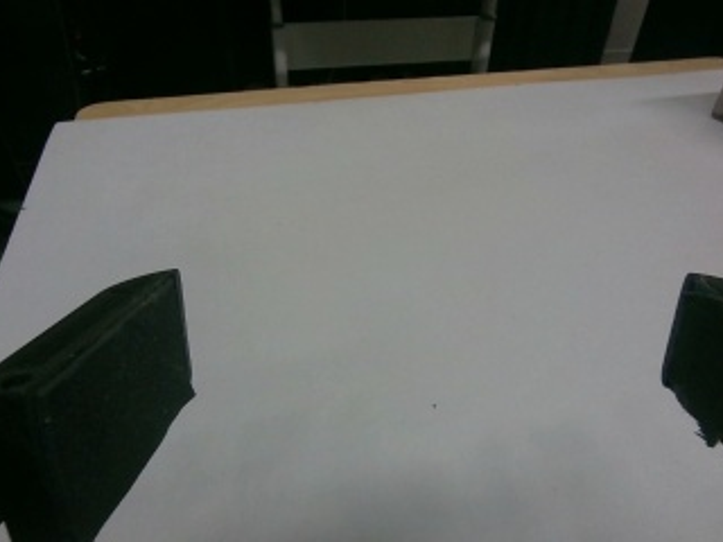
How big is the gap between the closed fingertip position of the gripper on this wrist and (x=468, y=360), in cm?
10.1

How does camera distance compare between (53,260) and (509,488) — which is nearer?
(509,488)

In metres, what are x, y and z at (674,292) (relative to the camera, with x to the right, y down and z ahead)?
(0.156, 0.011, 0.237)

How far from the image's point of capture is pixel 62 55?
92.8cm

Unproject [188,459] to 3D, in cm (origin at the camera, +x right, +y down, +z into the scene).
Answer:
(-5.9, 6.5, 17.0)

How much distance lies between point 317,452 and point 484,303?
0.106 meters

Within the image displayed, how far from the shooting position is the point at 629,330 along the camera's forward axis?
217 millimetres

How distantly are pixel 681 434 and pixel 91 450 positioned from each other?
0.632 feet

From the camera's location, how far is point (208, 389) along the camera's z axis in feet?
0.635

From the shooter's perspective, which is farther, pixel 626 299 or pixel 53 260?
pixel 53 260

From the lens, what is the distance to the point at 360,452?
0.172 meters

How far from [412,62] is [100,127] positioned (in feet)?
3.518

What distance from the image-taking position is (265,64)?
1.348m

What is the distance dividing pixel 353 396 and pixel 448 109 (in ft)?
1.005

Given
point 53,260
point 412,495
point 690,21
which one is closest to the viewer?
point 412,495

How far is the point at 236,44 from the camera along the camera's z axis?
4.291ft

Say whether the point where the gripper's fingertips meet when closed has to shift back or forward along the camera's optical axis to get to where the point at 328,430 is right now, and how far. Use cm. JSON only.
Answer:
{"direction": "forward", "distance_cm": 6.6}

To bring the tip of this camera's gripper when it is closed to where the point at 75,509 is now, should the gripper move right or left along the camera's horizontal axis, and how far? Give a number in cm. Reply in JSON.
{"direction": "left", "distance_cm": 5.0}

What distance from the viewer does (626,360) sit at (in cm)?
20.3

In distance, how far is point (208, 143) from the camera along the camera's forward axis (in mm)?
361

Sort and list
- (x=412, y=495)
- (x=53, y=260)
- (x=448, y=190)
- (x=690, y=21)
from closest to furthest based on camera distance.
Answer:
(x=412, y=495) → (x=53, y=260) → (x=448, y=190) → (x=690, y=21)

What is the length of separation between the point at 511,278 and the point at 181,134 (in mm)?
270

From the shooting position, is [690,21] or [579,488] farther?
[690,21]

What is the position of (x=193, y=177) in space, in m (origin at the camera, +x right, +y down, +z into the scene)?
(-0.109, -0.061, 0.322)

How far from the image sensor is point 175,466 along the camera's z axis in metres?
0.168

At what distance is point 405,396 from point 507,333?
0.191 ft

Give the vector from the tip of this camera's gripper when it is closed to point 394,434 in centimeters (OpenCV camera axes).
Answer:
(-0.2, 5.2, 6.4)
